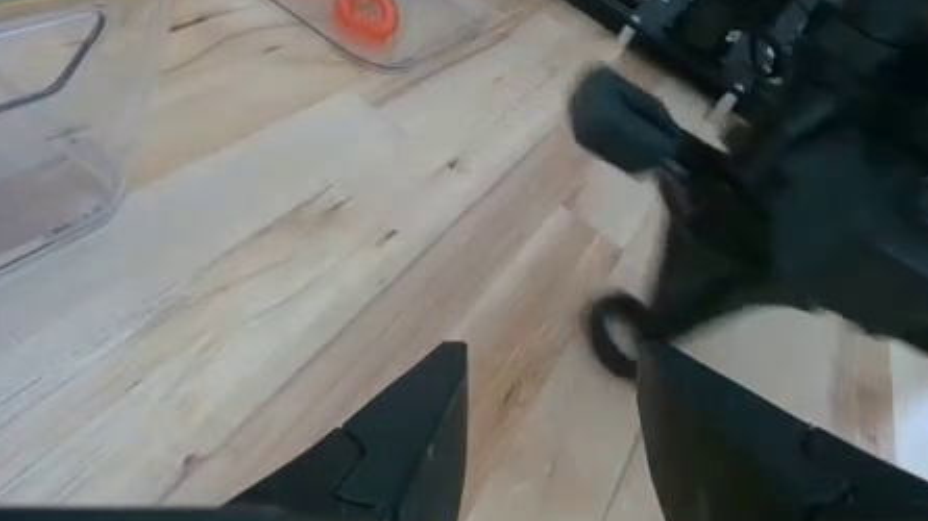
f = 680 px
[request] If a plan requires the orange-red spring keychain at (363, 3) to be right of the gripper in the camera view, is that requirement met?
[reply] no
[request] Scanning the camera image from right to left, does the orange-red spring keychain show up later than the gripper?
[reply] yes
